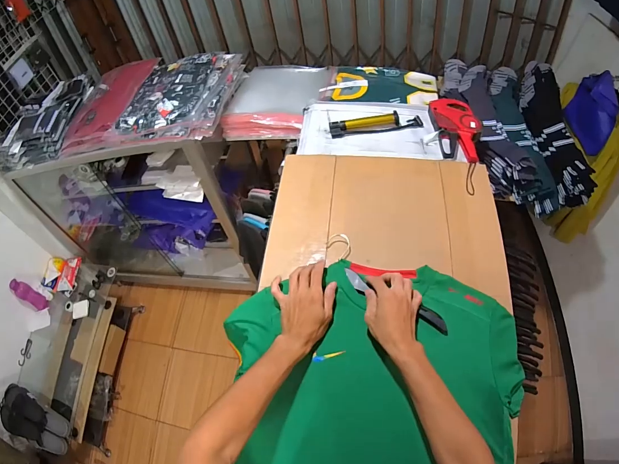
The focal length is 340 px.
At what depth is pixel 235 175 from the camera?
138.2 centimetres

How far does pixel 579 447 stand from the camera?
3.391 ft

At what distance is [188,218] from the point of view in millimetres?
1281

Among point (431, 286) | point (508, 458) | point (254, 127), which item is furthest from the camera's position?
point (254, 127)

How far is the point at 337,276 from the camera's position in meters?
0.641

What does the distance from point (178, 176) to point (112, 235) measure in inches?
43.89

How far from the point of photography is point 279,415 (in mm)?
525

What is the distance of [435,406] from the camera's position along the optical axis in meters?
0.423

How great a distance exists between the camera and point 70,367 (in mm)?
1374

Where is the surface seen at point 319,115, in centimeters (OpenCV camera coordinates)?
(3.0, -32.9, 92.8)

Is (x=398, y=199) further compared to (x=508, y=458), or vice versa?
(x=398, y=199)

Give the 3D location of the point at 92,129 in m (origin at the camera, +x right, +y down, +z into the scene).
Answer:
(-0.644, -0.329, 0.852)

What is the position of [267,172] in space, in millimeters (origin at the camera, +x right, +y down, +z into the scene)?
(-177, -250, 1428)

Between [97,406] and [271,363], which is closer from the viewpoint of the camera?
[271,363]

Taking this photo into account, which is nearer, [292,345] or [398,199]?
[292,345]

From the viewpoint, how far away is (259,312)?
2.030 ft

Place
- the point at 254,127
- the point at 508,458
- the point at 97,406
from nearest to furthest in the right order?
1. the point at 508,458
2. the point at 254,127
3. the point at 97,406

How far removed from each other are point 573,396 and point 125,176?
2.280m

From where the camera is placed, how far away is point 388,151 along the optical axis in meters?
0.849

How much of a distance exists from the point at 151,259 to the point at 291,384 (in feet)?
4.979

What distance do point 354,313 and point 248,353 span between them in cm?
20.7

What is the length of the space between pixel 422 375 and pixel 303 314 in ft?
0.735

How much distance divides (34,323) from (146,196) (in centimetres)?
91.9
